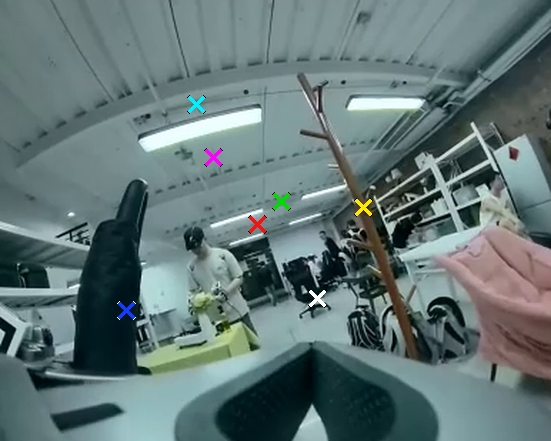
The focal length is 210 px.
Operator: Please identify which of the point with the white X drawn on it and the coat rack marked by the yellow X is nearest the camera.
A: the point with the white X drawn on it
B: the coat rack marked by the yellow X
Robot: B
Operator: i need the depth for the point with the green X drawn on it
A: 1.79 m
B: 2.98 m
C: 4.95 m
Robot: C
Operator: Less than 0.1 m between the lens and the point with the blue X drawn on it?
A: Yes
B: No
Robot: B
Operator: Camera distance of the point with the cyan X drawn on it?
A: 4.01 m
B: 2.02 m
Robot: B
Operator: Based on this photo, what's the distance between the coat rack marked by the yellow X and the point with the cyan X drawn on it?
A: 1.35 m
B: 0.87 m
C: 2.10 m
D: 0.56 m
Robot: C
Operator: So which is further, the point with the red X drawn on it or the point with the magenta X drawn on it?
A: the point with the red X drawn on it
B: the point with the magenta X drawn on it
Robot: A
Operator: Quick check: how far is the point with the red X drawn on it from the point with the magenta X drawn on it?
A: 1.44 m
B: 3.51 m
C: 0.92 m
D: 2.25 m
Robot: D
